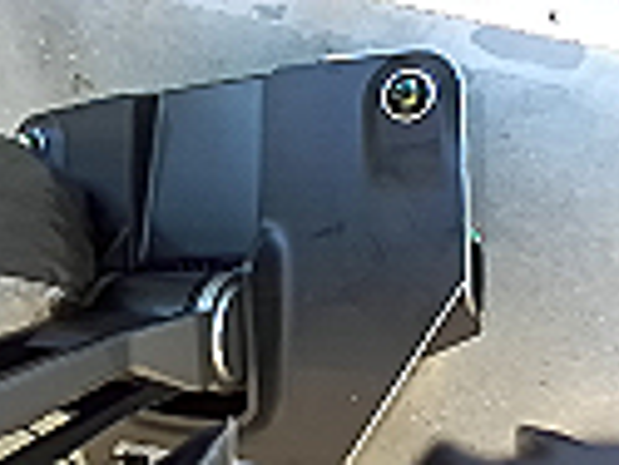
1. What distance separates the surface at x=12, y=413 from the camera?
28.5 cm from the camera.
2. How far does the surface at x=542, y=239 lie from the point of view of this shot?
Somewhere near 65.5 cm.
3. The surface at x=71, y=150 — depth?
Depth: 60.9 cm.
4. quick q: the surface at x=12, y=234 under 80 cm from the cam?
Yes
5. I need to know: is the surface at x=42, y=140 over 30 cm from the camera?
Yes
